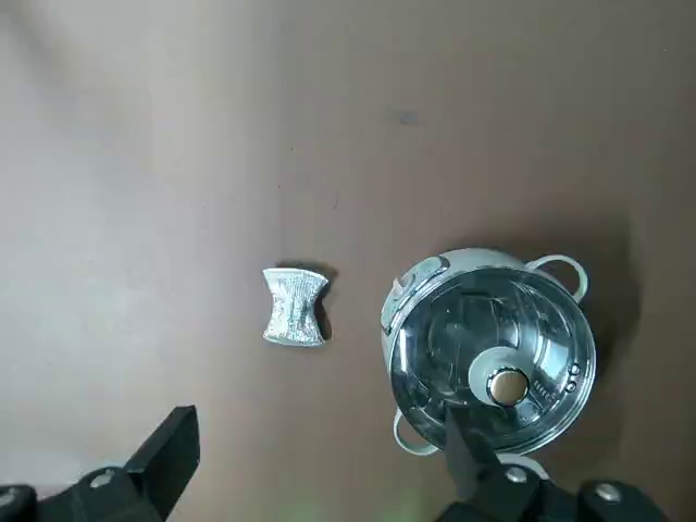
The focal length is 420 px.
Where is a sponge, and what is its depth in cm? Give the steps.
Position in the image: (296, 307)
Endpoints: (291, 345), (296, 268)
Apparent span = sqrt((296 - 291)^2 + (345 - 268)^2) = 77 px
Actual span ≈ 11.8 cm
Depth = focal length * actual span / apparent span = 420 * 11.8 / 77 = 64.4 cm
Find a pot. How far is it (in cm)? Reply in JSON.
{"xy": [489, 364], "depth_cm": 44.8}
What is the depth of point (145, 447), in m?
0.109
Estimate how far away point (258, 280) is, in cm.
62.6
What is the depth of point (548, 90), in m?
0.565
